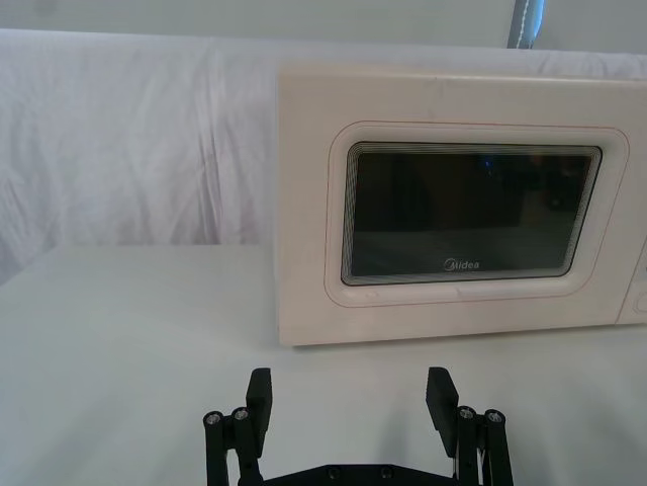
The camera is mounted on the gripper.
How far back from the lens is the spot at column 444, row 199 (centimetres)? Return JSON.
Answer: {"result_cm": 34.1}
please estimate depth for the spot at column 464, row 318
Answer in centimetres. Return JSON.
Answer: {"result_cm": 38.4}
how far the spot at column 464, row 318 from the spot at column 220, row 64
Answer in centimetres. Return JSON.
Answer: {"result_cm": 50.0}
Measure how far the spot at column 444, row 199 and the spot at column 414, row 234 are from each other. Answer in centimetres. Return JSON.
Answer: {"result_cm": 3.8}
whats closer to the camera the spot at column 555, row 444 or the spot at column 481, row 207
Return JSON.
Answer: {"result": "spot at column 555, row 444"}
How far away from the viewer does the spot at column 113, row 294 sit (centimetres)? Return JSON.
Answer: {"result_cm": 47.4}
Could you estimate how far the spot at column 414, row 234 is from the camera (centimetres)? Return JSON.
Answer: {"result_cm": 34.9}
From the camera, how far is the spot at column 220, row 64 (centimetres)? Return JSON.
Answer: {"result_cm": 60.2}
